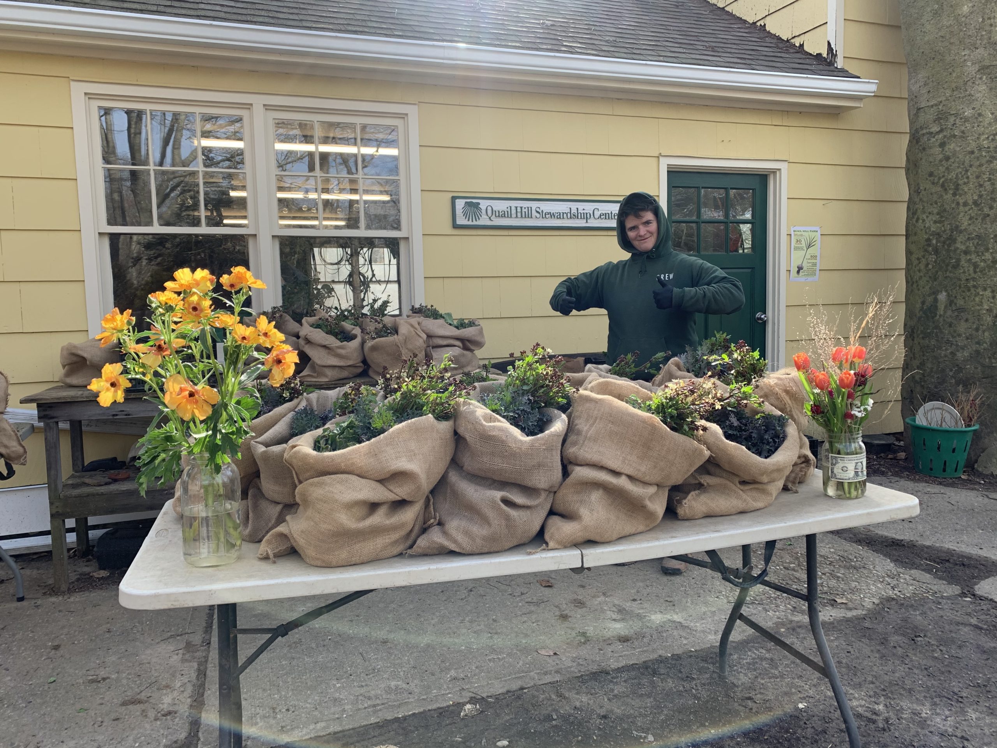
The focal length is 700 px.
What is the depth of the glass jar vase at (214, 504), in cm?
174.7
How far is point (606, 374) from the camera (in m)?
2.702
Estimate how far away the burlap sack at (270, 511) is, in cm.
194.4
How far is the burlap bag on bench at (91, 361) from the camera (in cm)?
398.6
